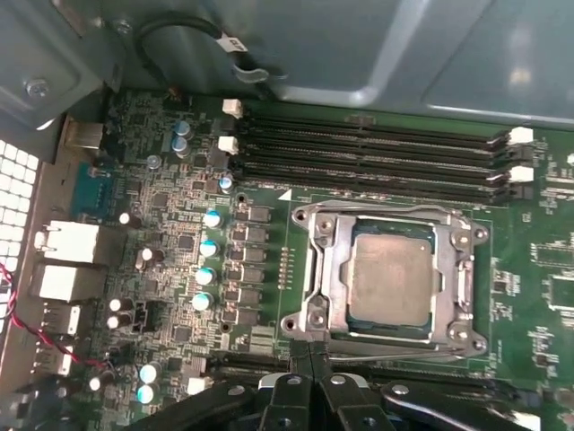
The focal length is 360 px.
From the lens, the thin silver cpu cover at pixel [328, 269] is about 0.176 m away.
The flat square cpu at pixel [391, 282] measures 0.041 m across.
The green motherboard at pixel [269, 193] and the flat square cpu at pixel [391, 282] sit about 0.076 m from each other.
